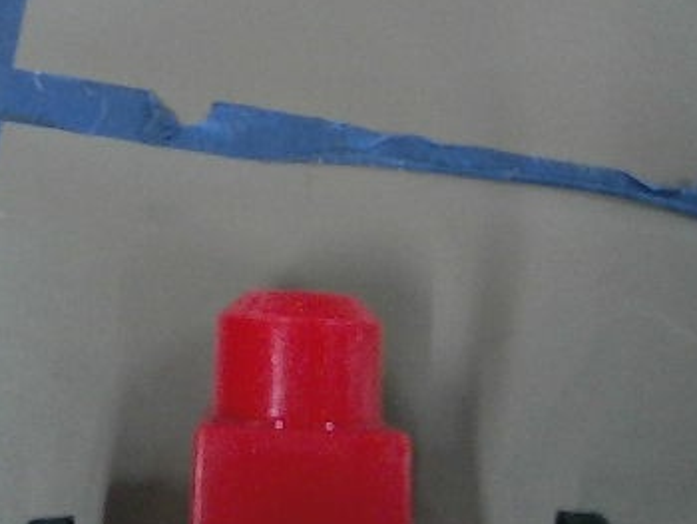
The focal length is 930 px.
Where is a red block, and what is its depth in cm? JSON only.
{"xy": [303, 475], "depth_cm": 13.3}
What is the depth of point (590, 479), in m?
0.16
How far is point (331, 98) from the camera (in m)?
0.17
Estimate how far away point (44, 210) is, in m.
0.17
